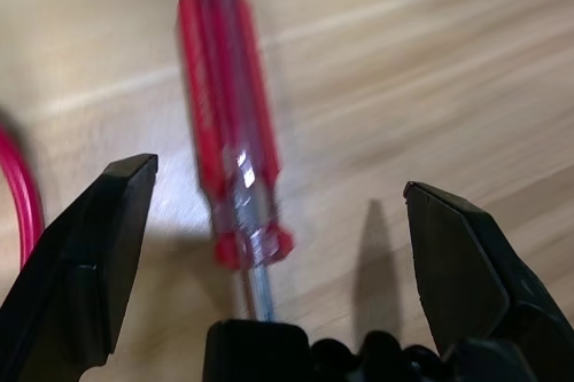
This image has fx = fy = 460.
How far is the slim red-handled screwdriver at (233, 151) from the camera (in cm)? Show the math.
Physical size ≈ 2.4 cm
Edges: (195, 158), (275, 144)
Size in pixels = √((275 − 195)² + (158 − 144)²) = 81 px
Depth = focal length × physical size ÷ size in pixels = 460 × 2.4 ÷ 81 = 13.6 cm
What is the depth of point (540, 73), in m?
0.166
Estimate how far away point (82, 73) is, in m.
0.149
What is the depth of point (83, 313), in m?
0.083
